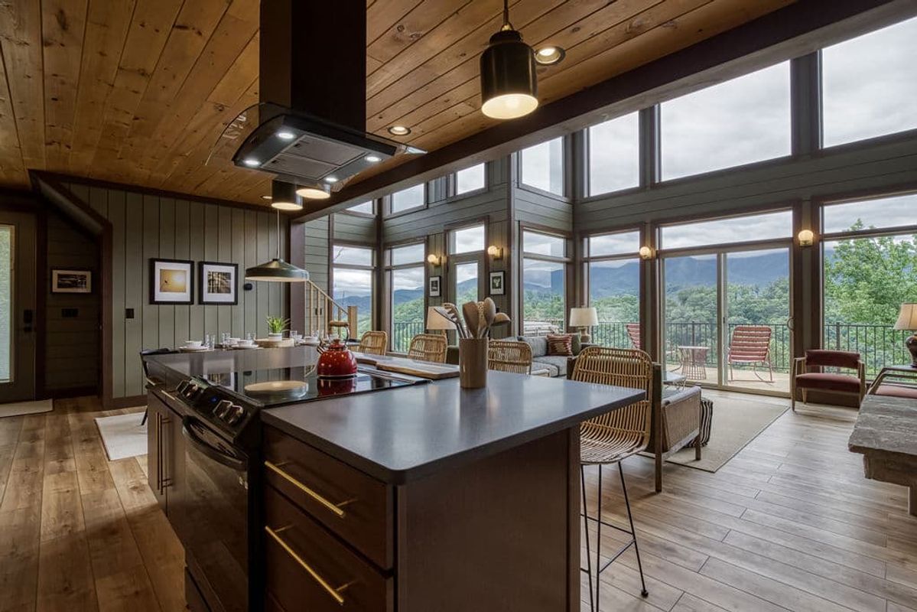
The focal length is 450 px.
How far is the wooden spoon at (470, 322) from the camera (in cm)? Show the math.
Edges: (467, 301), (475, 337)
Physical size across the line of sight: about 13.4 cm
Size in pixels = sqrt((475 - 467)^2 + (337 - 301)^2) = 37 px
Distance = focal length * physical size / size in pixels = 450 * 13.4 / 37 = 163.0 cm
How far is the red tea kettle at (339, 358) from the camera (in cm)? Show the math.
Edges: (316, 364), (357, 363)
Physical size across the line of sight: about 17.0 cm
Size in pixels = sqrt((357 - 316)^2 + (364 - 363)^2) = 41 px
Distance = focal length * physical size / size in pixels = 450 * 17.0 / 41 = 186.6 cm
